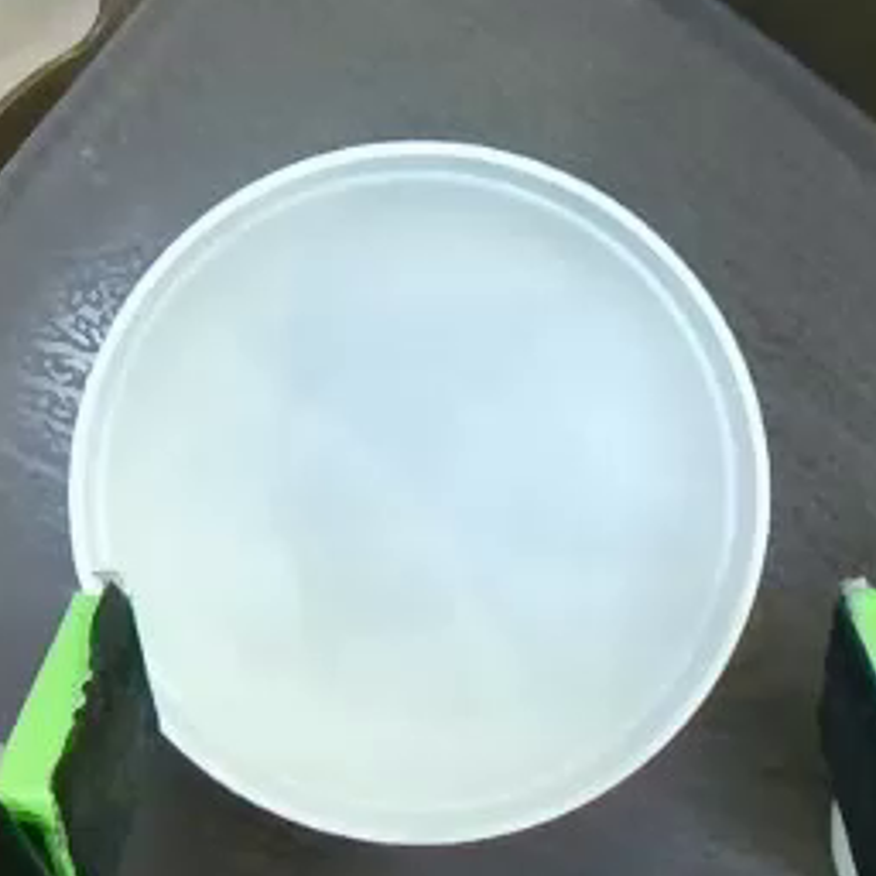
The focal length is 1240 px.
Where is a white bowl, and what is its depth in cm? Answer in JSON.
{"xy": [422, 463], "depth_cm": 23.4}
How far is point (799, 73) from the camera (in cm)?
27.3
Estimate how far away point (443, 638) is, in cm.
22.2
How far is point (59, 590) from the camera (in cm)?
23.5
